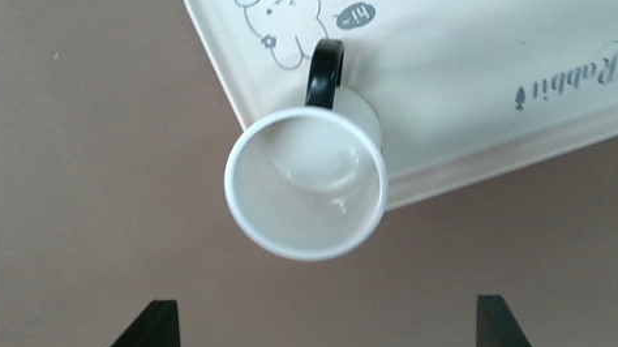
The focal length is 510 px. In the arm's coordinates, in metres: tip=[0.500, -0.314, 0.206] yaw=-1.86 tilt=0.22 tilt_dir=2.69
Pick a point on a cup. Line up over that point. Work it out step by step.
Cup: pixel (307, 184)
Where the gripper would land: (356, 129)
Offset right in the picture ≈ -0.041 m
Offset up in the picture ≈ -0.055 m
Picture right, in the arm's axes = (cos(yaw), sin(yaw)) = (cos(-1.86), sin(-1.86)) = (-0.285, -0.958)
Picture up, in the arm's axes = (-sin(yaw), cos(yaw)) = (0.958, -0.285)
Move = offset right · picture right + offset up · picture up = -0.041 · (-0.285, -0.958) + (-0.055) · (0.958, -0.285) = (-0.041, 0.055) m
Target = tip + move = (0.500, -0.314) + (-0.041, 0.055) = (0.459, -0.259) m
Distance to move = √((-0.041)² + 0.055²) = 0.069 m
Lined up already (within 0.02 m)? 0.069 ≥ 0.02, so no
